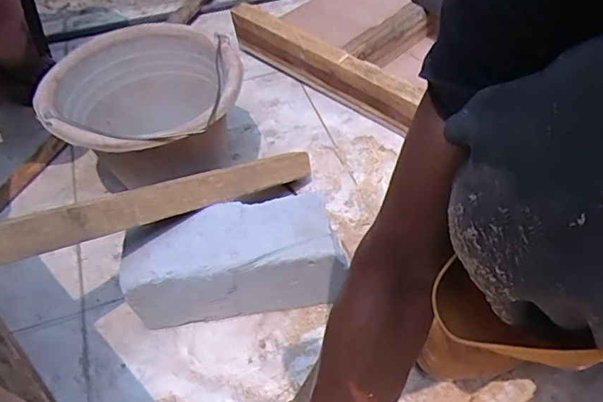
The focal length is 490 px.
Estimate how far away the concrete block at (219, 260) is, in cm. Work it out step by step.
Edge pixels: (119, 277), (340, 244)
Real span: about 27.0 cm
Span in pixels = sqrt((340 - 119)^2 + (277 - 244)^2) = 223 px
Distance = focal length * real span / span in pixels = 490 * 27.0 / 223 = 59.3 cm
